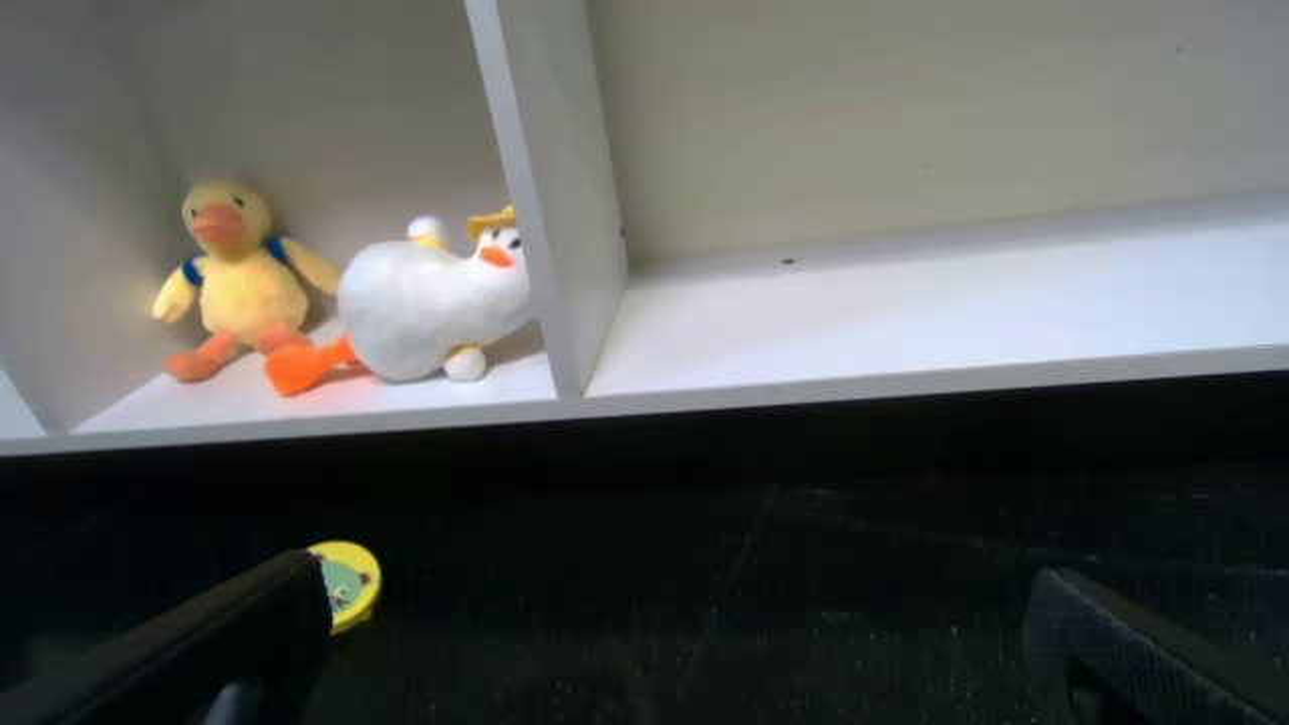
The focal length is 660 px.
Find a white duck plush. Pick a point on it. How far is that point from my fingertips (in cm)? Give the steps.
Where the fingertips would meet: at (643, 571), depth: about 9.9 cm
White duck plush: at (425, 309), depth: about 34.3 cm
Forward = object depth - fingertip depth = 34.3 - 9.9 = 24.4 cm
Right of the fingertips: about -11.2 cm
Down from the fingertips: about -6.2 cm
Total distance = sqrt(forward^2 + right^2 + down^2) = sqrt(24.4^2 + (-11.2)^2 + (-6.2)^2) = 27.6 cm
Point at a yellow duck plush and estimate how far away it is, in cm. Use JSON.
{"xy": [232, 284], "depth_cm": 42.3}
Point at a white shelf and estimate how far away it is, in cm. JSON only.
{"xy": [554, 202], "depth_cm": 30.1}
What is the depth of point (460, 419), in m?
0.338
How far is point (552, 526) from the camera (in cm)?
37.9
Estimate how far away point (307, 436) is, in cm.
35.0
